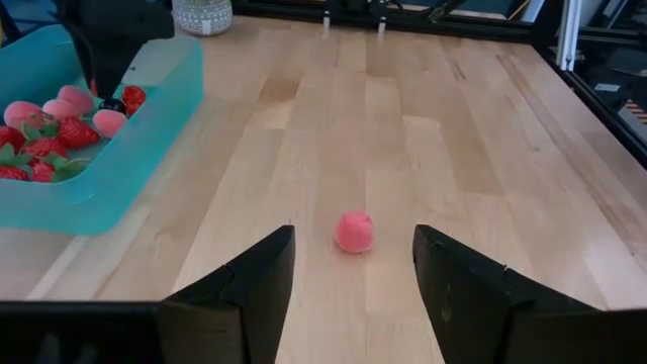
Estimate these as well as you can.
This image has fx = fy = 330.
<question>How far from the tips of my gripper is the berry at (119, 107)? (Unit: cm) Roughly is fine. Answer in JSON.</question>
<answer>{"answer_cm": 36}</answer>
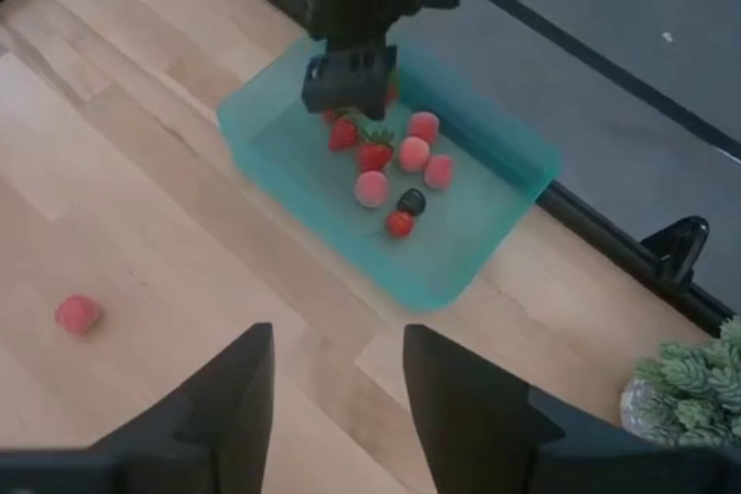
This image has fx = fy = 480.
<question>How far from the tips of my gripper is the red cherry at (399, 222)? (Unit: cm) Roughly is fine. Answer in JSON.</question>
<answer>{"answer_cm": 34}</answer>
